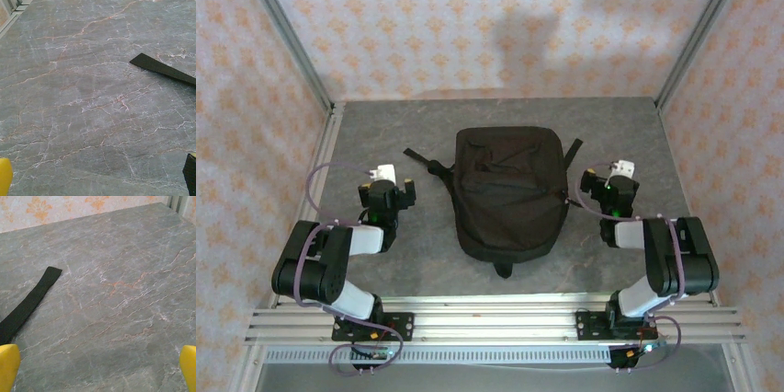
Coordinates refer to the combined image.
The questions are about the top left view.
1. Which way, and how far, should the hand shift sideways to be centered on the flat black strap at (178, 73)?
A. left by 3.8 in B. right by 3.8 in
B
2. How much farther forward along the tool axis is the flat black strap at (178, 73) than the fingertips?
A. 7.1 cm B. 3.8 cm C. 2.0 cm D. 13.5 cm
D
